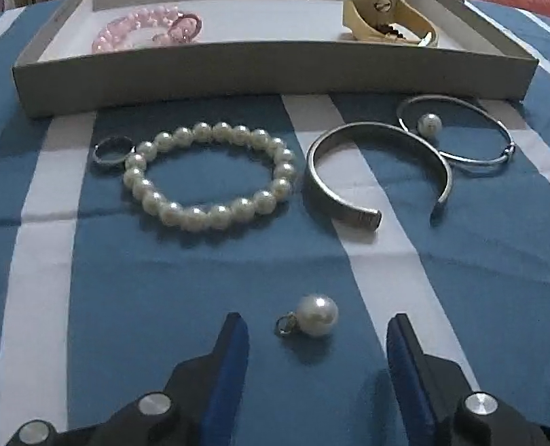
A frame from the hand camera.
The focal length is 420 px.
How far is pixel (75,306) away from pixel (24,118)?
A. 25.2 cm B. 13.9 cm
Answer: B.
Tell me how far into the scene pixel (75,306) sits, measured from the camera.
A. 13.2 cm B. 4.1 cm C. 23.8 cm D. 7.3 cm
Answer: A.
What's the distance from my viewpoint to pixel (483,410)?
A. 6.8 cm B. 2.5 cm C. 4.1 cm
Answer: A.
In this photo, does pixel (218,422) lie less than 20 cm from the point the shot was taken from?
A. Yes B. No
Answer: A.
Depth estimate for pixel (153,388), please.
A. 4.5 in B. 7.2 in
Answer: A.
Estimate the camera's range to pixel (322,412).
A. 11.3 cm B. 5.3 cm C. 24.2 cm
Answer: A.
